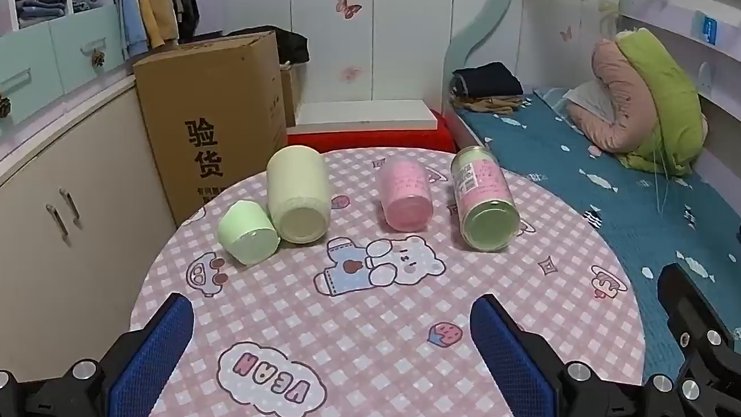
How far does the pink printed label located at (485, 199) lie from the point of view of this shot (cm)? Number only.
34.1

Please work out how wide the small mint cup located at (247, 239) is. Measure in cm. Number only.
5.7

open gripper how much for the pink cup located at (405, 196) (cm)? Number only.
5.8

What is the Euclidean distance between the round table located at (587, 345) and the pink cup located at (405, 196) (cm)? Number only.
25.2

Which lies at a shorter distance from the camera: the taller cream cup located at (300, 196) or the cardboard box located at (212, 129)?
taller cream cup

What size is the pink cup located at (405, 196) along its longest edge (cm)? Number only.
9.4

